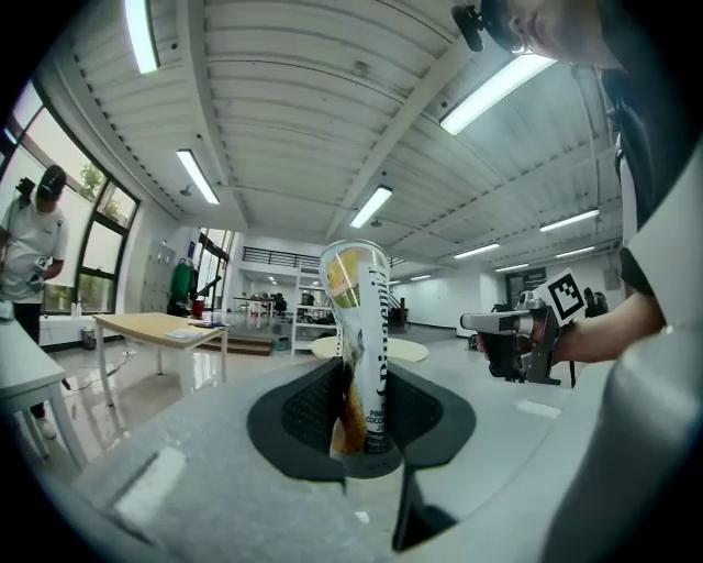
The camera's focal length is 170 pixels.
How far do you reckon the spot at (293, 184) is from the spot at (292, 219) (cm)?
Around 118.5 centimetres, point to point.
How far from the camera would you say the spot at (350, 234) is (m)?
Estimated at 4.056 metres.
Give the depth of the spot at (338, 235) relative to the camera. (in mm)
Depth: 4134 millimetres.
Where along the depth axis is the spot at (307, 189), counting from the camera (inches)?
95.4 inches, roughly.
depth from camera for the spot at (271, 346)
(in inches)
Looks like 118.7 inches.
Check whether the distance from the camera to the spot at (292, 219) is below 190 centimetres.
no
